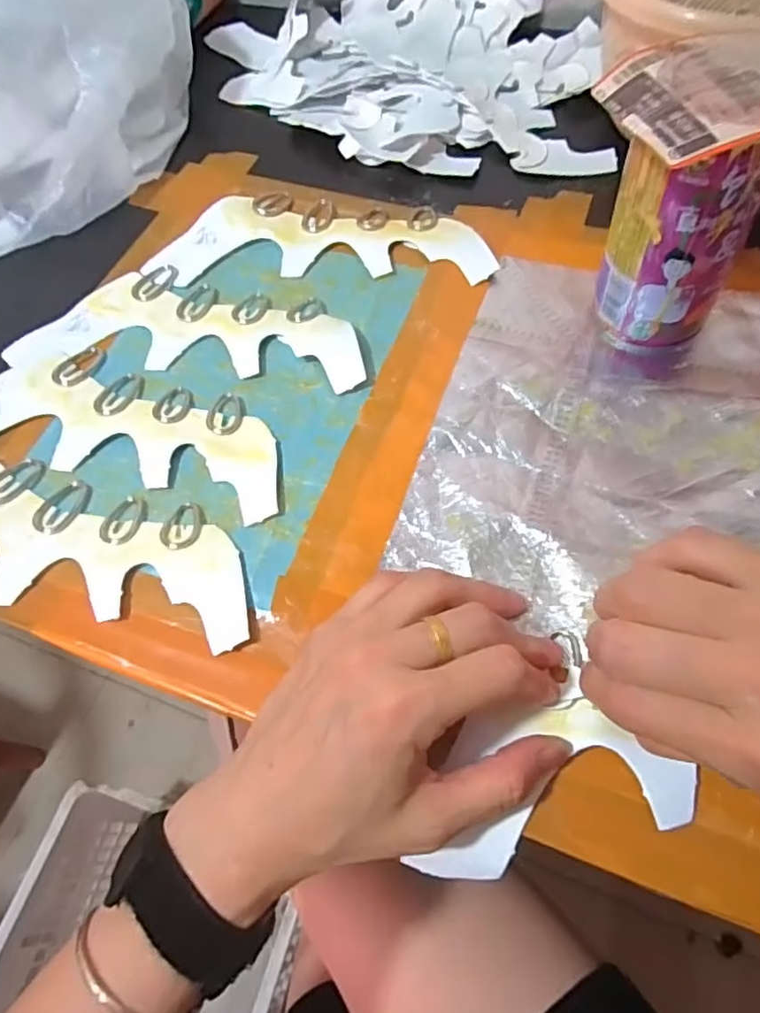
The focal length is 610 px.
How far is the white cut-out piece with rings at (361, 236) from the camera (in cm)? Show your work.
Edge pixels: (141, 267), (499, 267)
Physical span: about 23.7 cm
Apparent span = 499 - 141 = 358 px
Distance = focal length * physical span / apparent span = 610 * 23.7 / 358 = 40.4 cm
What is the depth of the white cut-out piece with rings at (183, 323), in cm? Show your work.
Edge pixels: (4, 352), (365, 381)
Physical span: about 22.0 cm
Apparent span = sqrt((365 - 4)^2 + (381 - 352)^2) = 362 px
Distance = focal length * physical span / apparent span = 610 * 22.0 / 362 = 37.1 cm
